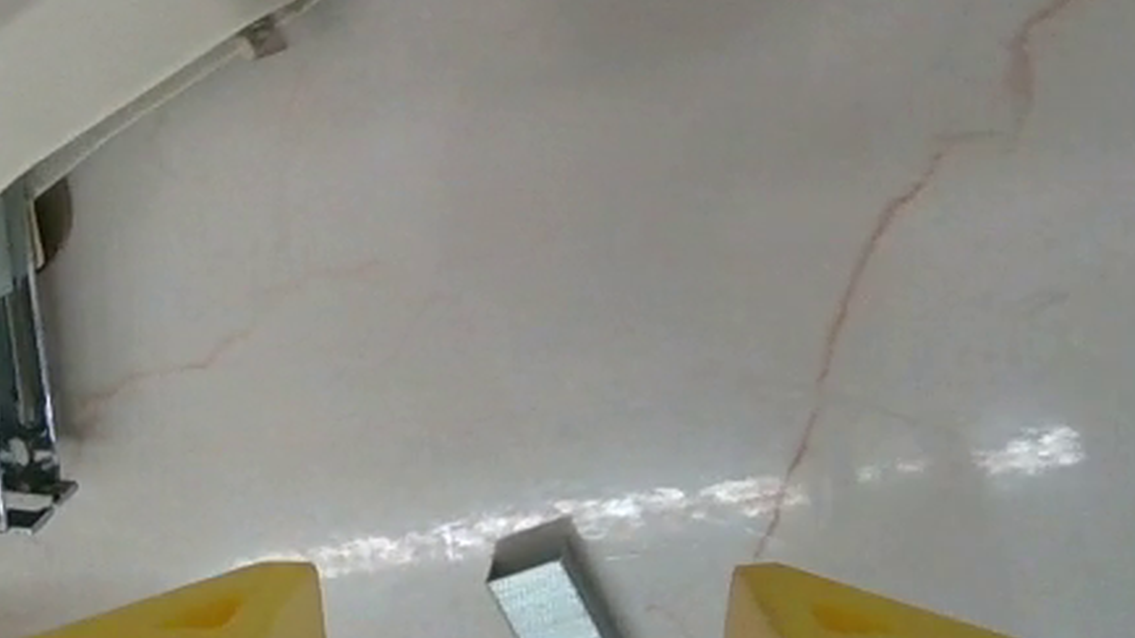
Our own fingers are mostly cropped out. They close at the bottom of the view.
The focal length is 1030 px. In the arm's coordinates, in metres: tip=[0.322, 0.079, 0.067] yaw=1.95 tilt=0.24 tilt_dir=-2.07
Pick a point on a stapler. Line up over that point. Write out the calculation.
Stapler: at (22, 273)
Going straight down, the gripper lands at: (581, 379)
Offset right in the picture: about -0.078 m
Offset up in the picture: about 0.014 m
Picture right, in the arm's axes = (cos(yaw), sin(yaw)) = (cos(1.95), sin(1.95)) = (-0.370, 0.929)
Picture up, in the arm's axes = (-sin(yaw), cos(yaw)) = (-0.929, -0.370)
Move = offset right * picture right + offset up * picture up = -0.078 * (-0.370, 0.929) + 0.014 * (-0.929, -0.370) = (0.016, -0.078) m
New position = tip + move = (0.322, 0.079) + (0.016, -0.078) = (0.338, 0.001) m
Distance to move = sqrt(0.016^2 + (-0.078)^2) = 0.080 m
Lined up to begin with (within 0.02 m)? 0.080 >= 0.02, so no
